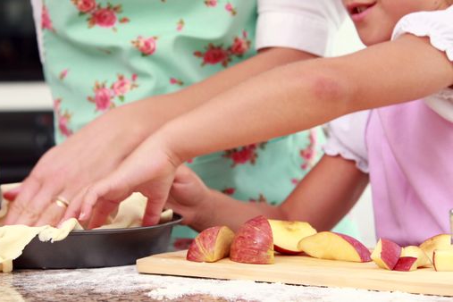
In terms of distance from the camera, by what margin does the surface at (232,9) exceed the pastry dough near (11,238) (cm)? Roughly is fine. Digits only.
=> 43
please estimate depth for the apple slice near (334,247)
(Unit: cm) Roughly is fine. Digits only.
=> 149
Can you measure the pastry dough near (11,238) to the apple slice near (334,247) (cm)? Roughly is fine. Digits only.
=> 33
Need to know the nearer one: the surface at (56,239) or the surface at (432,220).
=> surface at (56,239)
What's the distance between the surface at (232,9) and the surface at (334,102) (cm)? Roughly is fine. Digits only.
=> 45
